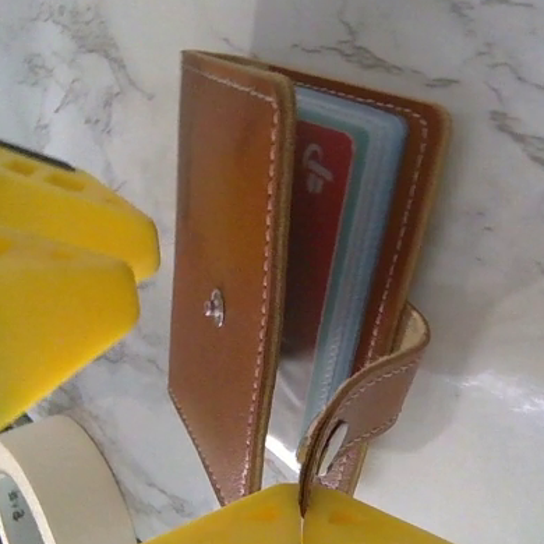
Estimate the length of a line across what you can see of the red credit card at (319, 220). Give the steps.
True size ≈ 4.8 cm
Opposite edges: (310, 349), (326, 127)
Size in the image = √((326 − 310)² + (349 − 127)²) = 223 px
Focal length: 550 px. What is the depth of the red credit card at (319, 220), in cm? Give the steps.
Distance = focal length × true size / size in the image = 550 × 4.8 / 223 = 11.8 cm
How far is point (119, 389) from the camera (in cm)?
25.0
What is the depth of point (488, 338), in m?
0.116
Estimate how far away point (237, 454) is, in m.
0.126
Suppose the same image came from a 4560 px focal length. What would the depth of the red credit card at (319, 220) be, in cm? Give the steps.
Distance = focal length × true size / size in the image = 4560 × 4.8 / 223 = 98.2 cm
